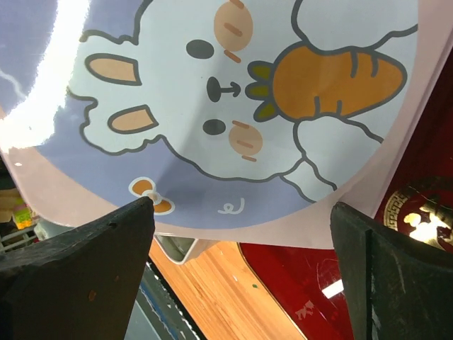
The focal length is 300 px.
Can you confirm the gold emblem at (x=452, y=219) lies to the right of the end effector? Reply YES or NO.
YES
